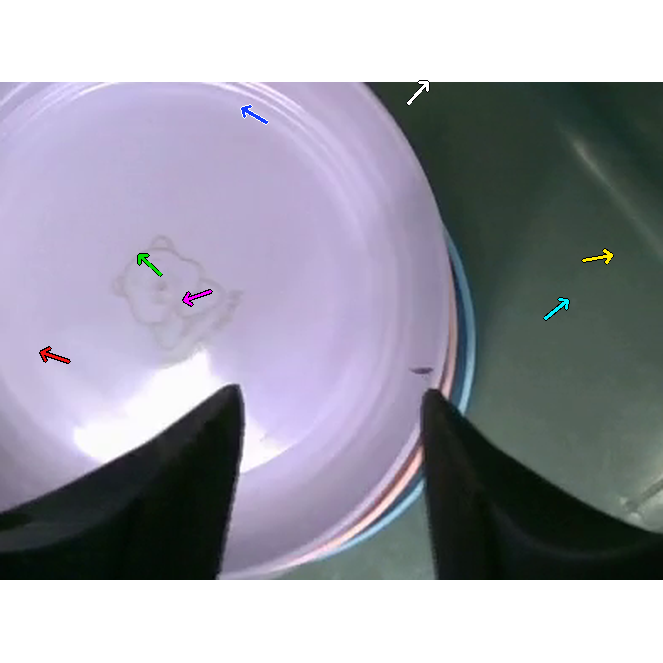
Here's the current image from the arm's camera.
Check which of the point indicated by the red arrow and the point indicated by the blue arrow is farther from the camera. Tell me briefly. Looks like the point indicated by the red arrow.
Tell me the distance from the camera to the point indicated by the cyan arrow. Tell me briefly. Roughly 280 mm from the viewpoint.
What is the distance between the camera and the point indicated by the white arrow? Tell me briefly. Its depth is about 274 mm.
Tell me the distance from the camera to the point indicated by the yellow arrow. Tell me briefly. 275 mm.
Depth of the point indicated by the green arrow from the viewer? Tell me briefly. About 256 mm.
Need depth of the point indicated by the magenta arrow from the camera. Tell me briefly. It's roughly 260 mm from the lens.
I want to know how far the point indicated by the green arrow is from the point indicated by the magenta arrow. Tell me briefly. It's about 24 mm.
